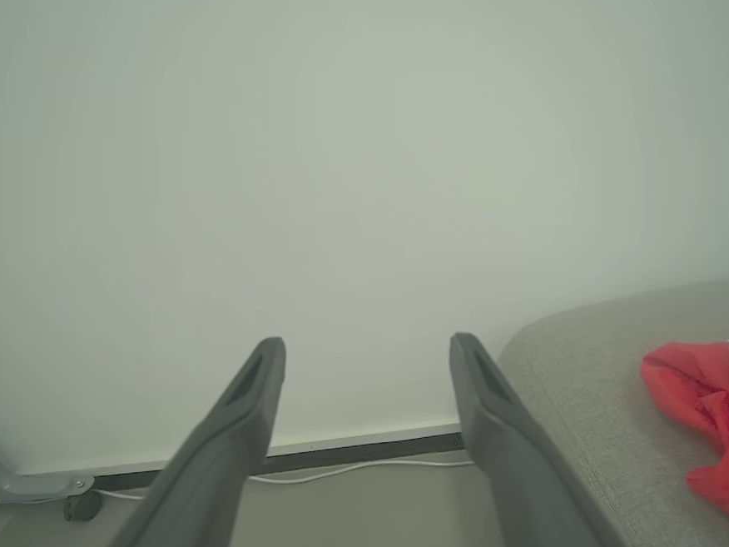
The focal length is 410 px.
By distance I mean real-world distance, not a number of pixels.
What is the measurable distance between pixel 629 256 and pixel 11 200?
887mm

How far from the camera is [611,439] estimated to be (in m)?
0.295

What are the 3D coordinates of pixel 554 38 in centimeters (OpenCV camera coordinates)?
(21.7, -26.8, 48.8)

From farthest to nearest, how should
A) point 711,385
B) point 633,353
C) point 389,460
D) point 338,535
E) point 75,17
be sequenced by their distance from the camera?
point 389,460
point 338,535
point 75,17
point 633,353
point 711,385

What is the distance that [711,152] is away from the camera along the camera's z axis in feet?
1.733

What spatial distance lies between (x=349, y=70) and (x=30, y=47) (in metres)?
0.388

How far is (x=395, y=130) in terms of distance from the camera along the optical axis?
0.534 m

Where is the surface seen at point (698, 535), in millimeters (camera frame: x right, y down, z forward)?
(191, 149, 214)

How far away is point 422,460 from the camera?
0.730 metres

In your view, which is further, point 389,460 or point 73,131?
point 389,460

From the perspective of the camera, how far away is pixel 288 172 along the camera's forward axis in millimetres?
557

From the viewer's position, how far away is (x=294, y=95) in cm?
52.1

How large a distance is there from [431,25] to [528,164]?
20.4 cm

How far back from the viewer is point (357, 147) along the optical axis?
54.4 cm

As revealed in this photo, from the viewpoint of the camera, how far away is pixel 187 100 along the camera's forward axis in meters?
0.524

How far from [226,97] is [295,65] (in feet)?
0.307

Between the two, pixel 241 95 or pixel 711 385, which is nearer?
pixel 711 385
